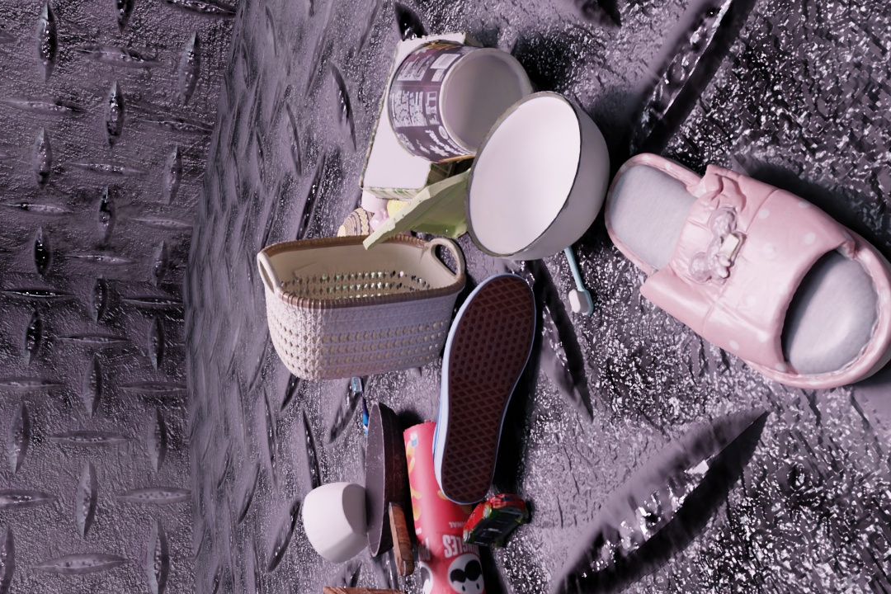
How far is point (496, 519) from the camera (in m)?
0.761
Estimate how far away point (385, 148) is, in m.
0.899
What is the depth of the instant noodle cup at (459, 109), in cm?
79.9
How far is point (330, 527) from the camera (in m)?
1.075
